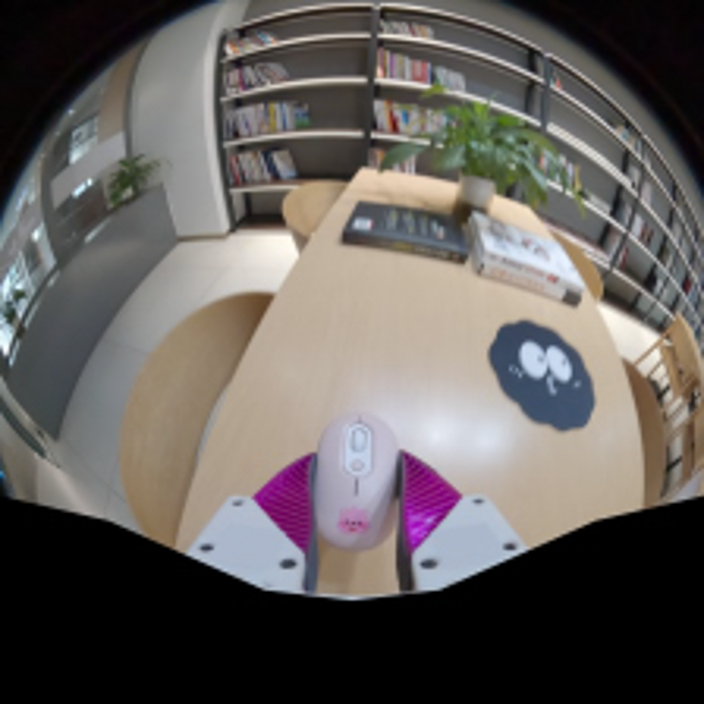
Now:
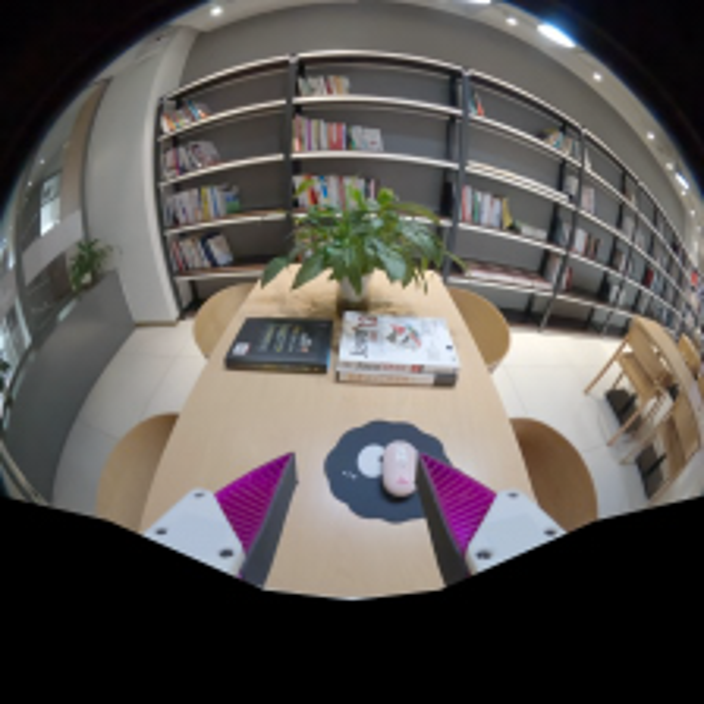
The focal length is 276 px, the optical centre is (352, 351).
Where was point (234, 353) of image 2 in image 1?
[354, 228]
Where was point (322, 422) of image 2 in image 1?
[474, 311]
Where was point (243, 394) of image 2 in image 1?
[371, 270]
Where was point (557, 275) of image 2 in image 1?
[616, 250]
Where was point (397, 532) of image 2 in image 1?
[564, 442]
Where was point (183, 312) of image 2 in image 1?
[235, 226]
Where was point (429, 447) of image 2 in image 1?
[573, 357]
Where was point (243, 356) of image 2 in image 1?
[367, 231]
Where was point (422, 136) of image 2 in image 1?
[504, 90]
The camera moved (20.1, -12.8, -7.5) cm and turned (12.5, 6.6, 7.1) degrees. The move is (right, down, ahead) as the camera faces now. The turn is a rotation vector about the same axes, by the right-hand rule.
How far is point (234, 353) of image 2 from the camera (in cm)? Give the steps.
Same point in image 1: (354, 228)
Lens distortion: too large to triangulate
Depth by eye ≈ 60.8 cm
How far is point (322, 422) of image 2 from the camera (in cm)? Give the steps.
Same point in image 1: (474, 311)
Lens distortion: too large to triangulate
Depth by eye ≈ 51.0 cm
